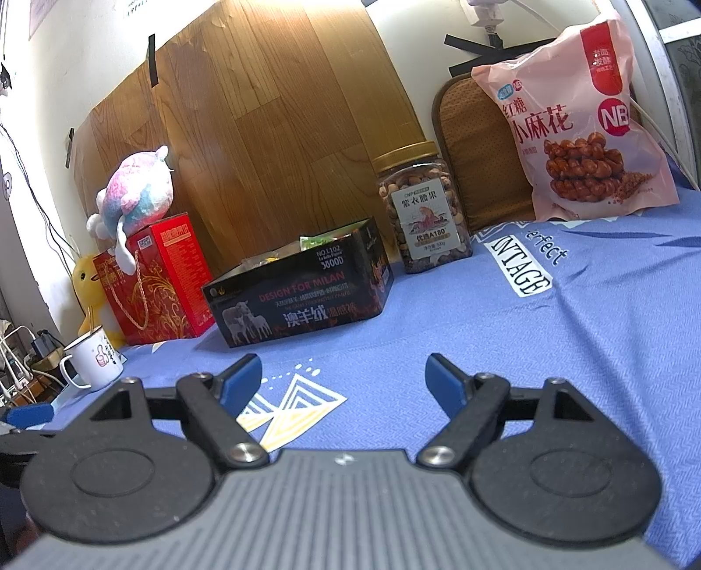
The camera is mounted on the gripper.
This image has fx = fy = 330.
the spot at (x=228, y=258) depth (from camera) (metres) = 0.549
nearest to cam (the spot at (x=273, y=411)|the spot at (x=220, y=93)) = spot at (x=273, y=411)
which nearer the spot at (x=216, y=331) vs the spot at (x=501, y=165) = spot at (x=501, y=165)
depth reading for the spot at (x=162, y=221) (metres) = 0.462
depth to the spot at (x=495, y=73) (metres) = 0.304
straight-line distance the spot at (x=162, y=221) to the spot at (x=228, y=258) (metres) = 0.136
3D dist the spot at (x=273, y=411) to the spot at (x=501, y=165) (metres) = 0.382
